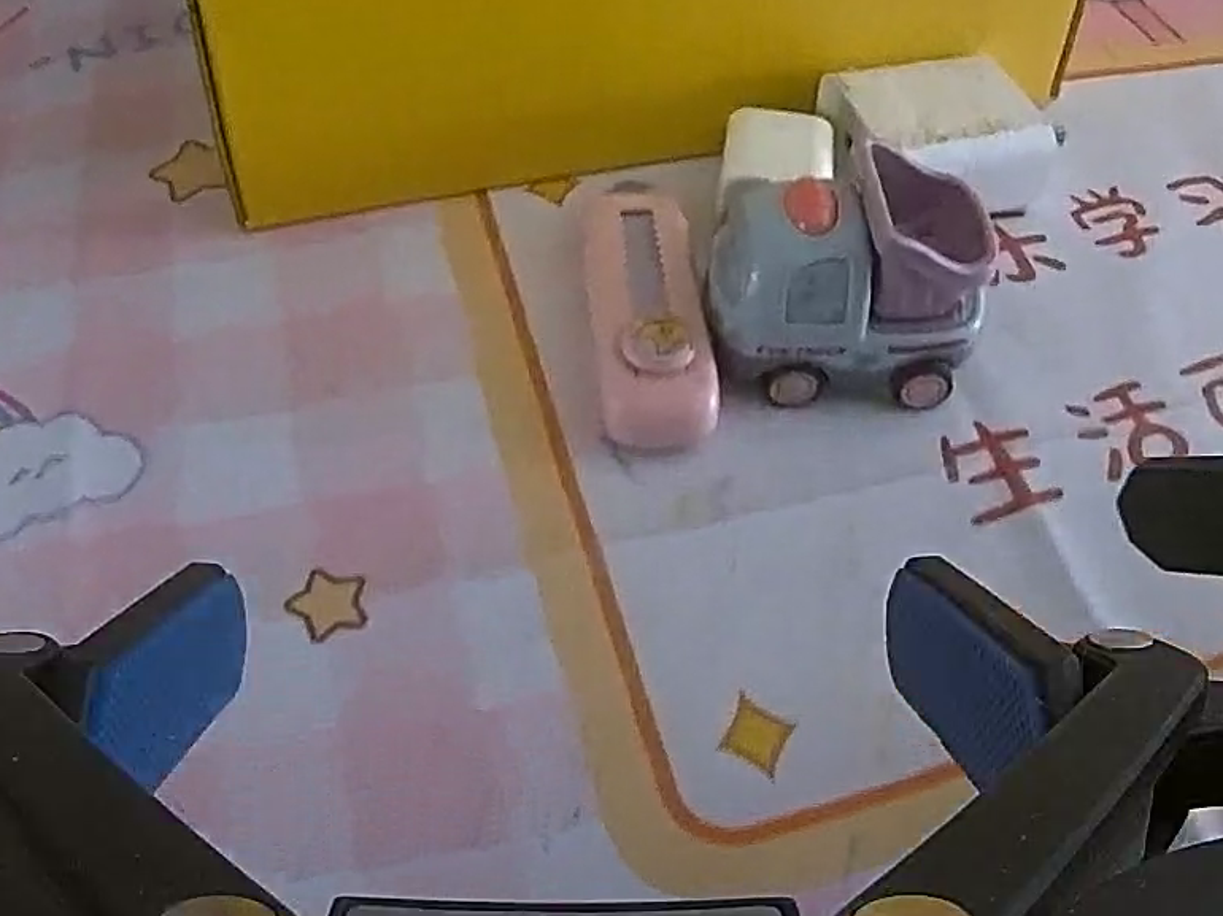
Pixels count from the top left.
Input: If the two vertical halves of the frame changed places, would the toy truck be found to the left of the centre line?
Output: Yes
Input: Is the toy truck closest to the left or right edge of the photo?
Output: Right
